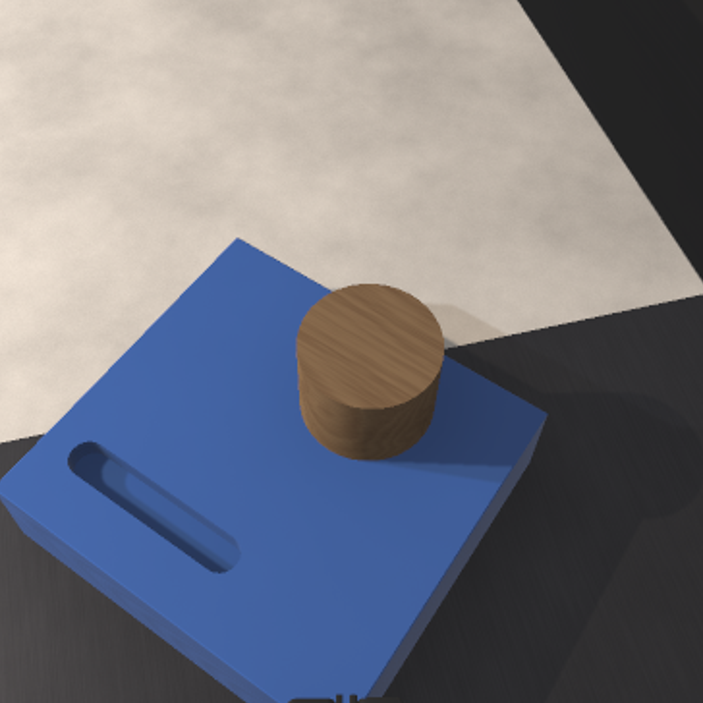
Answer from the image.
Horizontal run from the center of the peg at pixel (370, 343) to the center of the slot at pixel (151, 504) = 8.9 centimeters
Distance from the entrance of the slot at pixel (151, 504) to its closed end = 1.0 centimeters
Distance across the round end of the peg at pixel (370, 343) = 5.2 centimeters
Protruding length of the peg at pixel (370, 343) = 4.0 centimeters
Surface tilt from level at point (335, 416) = 90°
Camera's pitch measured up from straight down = 32°
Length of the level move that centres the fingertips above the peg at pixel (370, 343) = 15.2 centimeters
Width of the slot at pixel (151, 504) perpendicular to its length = 1.4 centimeters
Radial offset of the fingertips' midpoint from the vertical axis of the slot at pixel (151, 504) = 12.8 centimeters
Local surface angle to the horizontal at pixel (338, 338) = 0°
